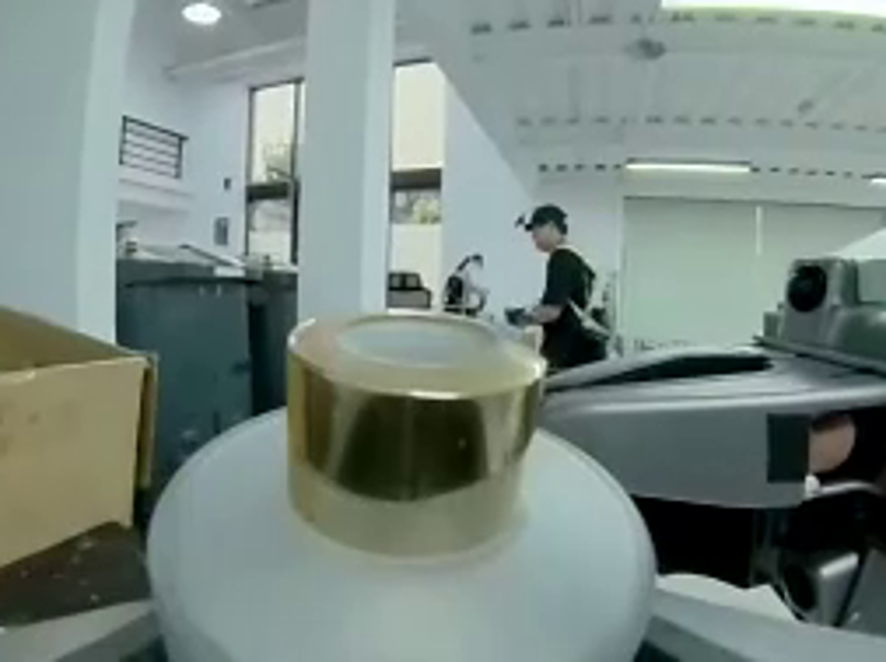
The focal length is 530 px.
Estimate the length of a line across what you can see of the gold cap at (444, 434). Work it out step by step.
Physical size ≈ 3.5 cm
Edges: (288, 434), (530, 434)
Apparent size = 530 − 288 = 242 px
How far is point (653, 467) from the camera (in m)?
0.141
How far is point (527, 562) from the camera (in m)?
0.077
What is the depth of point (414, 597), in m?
0.071
